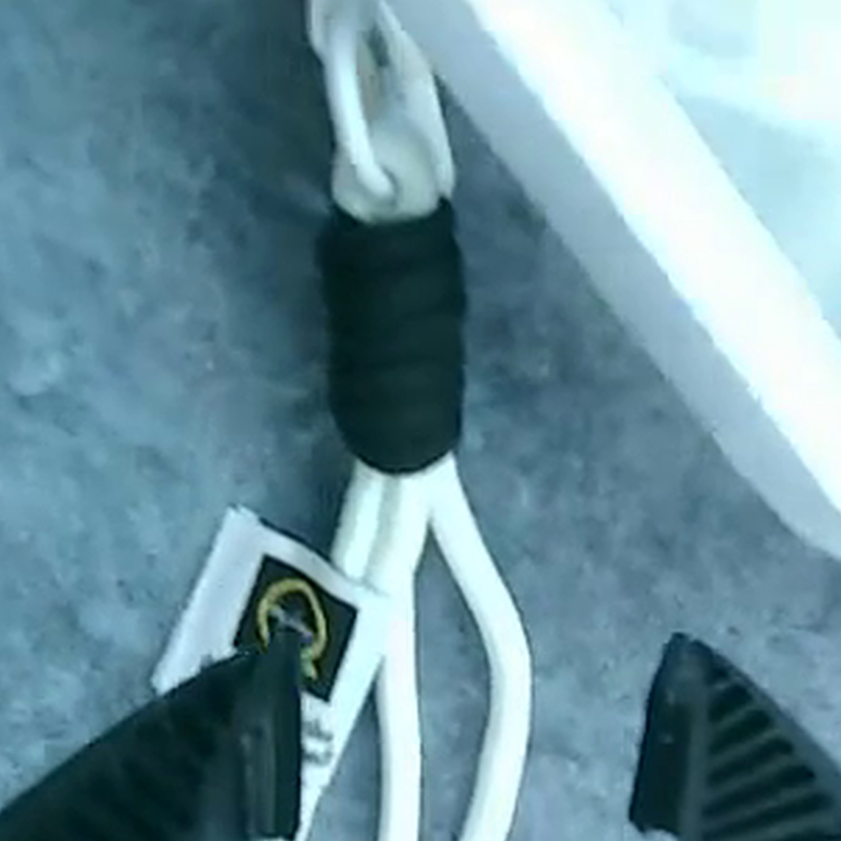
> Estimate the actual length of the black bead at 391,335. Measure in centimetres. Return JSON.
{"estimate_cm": 3.1}
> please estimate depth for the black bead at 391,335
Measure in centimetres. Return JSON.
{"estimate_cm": 15.2}
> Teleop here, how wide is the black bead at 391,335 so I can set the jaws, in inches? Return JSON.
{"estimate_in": 0.7}
